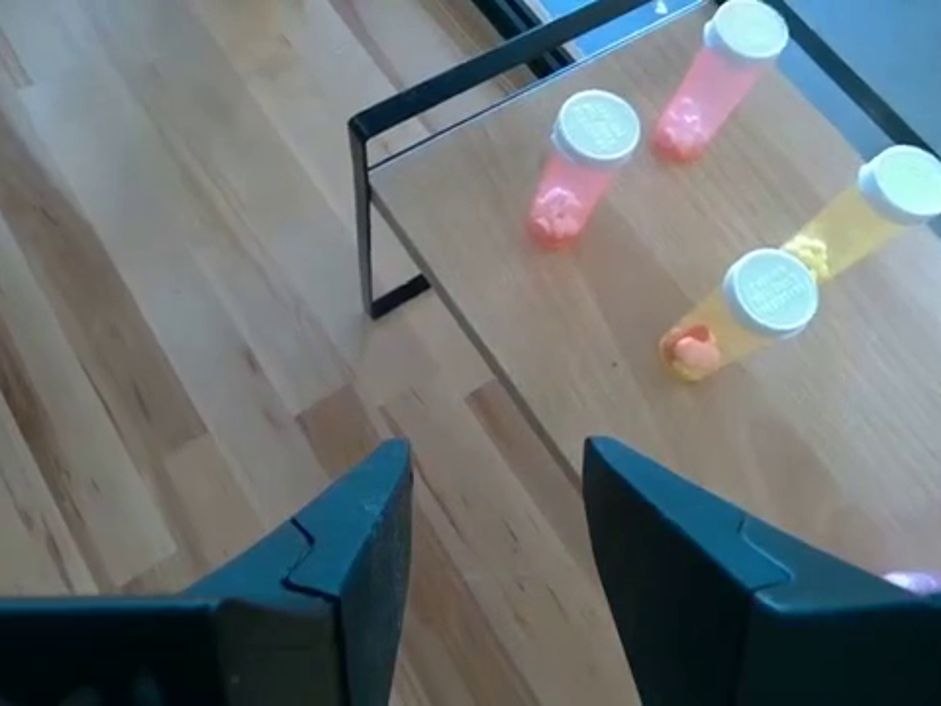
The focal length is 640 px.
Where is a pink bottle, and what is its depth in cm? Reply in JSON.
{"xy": [745, 30], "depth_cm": 22.1}
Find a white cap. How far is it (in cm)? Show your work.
Pixel: (902, 177)
Endpoints: (883, 151), (930, 216)
Apparent size = sqrt((930 - 883)^2 + (216 - 151)^2) = 80 px
Actual size ≈ 2.6 cm
Depth = focal length * actual size / apparent size = 640 * 2.6 / 80 = 20.8 cm
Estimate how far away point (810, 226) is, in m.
0.25
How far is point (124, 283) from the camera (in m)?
0.39
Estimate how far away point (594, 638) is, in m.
0.35
